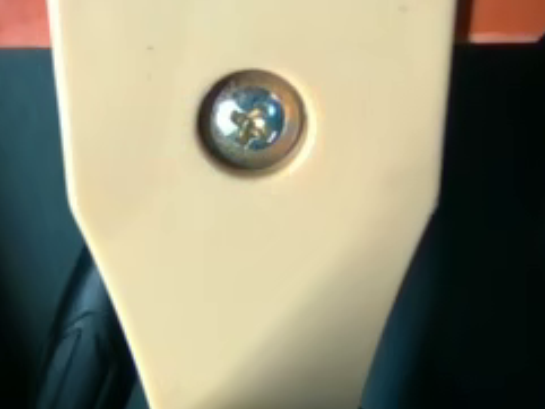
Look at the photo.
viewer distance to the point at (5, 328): 0.156 m
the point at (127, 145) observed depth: 0.061 m
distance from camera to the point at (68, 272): 0.149 m
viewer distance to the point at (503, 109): 0.137 m
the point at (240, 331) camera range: 0.071 m
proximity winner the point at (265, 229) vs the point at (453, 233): the point at (265, 229)
